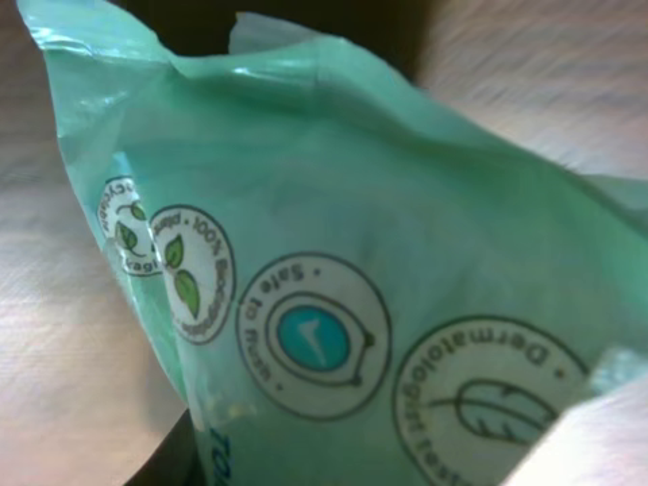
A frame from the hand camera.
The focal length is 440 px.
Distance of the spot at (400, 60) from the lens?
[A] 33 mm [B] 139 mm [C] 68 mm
C
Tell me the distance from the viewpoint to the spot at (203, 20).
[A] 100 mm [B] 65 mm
B
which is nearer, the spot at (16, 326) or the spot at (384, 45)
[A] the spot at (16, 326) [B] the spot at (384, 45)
B
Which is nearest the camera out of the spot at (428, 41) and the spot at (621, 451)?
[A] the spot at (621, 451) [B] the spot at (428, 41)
B
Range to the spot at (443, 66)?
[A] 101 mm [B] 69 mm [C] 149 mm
B
